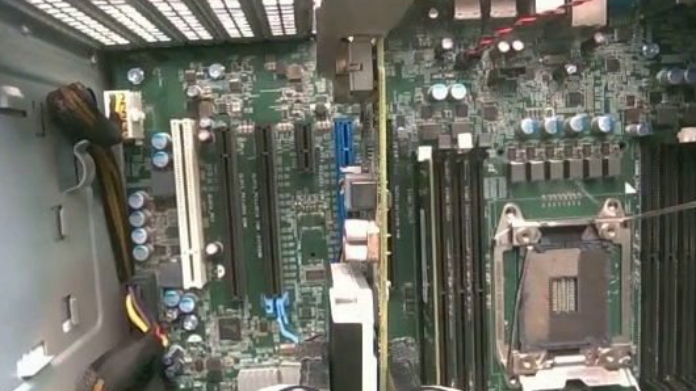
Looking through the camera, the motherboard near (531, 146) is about 27.4 cm away.
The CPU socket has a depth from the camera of 28.2 cm.
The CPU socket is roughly 7.7 cm across.
